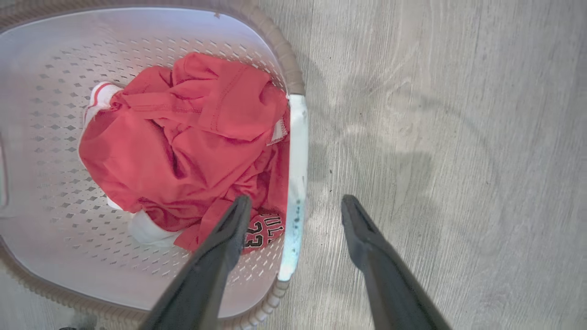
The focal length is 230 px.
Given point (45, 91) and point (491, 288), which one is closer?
point (45, 91)

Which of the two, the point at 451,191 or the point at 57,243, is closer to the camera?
the point at 57,243

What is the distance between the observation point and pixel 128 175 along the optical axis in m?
0.236

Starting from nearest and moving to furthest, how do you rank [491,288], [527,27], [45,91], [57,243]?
[45,91], [57,243], [527,27], [491,288]

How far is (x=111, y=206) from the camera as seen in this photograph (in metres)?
0.275

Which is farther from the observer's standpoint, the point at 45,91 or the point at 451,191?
the point at 451,191

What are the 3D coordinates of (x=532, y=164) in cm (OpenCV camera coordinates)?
(30.4, 0.0, 27.0)

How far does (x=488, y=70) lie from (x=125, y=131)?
1.405 feet

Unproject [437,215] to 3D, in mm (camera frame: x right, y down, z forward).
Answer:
(191, 67, 291)

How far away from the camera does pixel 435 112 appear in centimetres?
28.0

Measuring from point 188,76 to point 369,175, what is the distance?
0.802ft

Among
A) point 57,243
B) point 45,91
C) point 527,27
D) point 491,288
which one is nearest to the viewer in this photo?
point 45,91

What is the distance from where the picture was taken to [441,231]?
292mm

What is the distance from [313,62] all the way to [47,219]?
351mm

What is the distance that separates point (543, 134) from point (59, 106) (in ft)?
1.827

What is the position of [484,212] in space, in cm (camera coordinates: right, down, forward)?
(24.9, 6.3, 28.3)

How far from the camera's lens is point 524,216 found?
0.275m

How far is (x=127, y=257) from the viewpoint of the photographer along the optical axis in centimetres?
25.1

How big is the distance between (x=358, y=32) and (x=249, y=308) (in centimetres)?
32.3

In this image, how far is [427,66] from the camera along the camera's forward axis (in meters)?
0.275

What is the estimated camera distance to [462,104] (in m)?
0.275

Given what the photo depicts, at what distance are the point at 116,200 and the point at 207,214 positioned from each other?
118mm

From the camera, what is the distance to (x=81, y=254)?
0.779 feet
